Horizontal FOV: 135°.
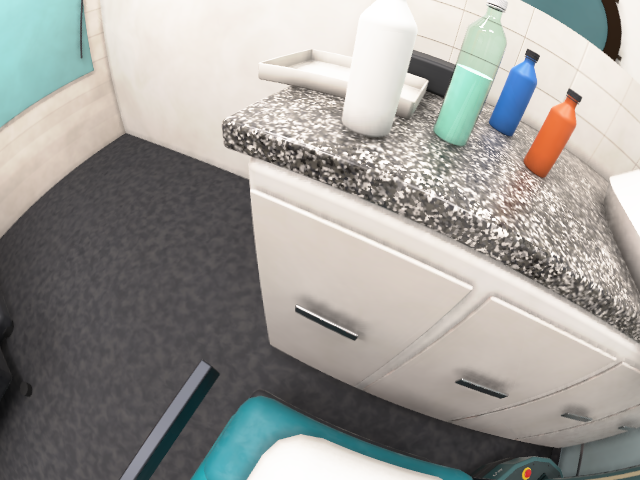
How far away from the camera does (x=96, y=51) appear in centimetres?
122.5

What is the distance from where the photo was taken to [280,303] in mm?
622

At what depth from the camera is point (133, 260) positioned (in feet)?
3.741

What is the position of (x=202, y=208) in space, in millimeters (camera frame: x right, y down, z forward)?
(-659, -177, 1415)

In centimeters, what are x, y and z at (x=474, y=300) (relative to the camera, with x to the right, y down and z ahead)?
(22.3, 8.7, 34.0)

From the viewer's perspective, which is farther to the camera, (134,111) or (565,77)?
(134,111)

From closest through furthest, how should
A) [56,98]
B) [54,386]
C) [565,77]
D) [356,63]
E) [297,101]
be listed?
[356,63], [297,101], [565,77], [54,386], [56,98]

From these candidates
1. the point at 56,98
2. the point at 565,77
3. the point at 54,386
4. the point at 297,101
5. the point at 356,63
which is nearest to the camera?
the point at 356,63

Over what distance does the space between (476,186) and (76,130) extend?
2.580m

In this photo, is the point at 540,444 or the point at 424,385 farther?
the point at 540,444

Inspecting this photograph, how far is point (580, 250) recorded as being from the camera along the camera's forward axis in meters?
0.253

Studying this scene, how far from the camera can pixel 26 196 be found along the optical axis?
118.4cm

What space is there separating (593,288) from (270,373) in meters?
0.988

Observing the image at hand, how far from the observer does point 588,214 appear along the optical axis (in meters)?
0.325

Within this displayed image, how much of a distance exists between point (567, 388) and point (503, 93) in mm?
661

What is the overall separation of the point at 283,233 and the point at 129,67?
205.1cm

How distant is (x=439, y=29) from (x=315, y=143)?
2.012 ft

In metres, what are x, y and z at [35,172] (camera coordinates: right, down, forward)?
(-2.191, -0.520, 1.204)

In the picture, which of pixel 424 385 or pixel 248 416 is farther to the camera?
pixel 424 385

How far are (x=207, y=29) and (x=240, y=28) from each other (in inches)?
8.77

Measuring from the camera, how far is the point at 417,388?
0.642m

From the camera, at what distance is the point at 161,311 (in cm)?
100.6

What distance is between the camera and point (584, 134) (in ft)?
1.588
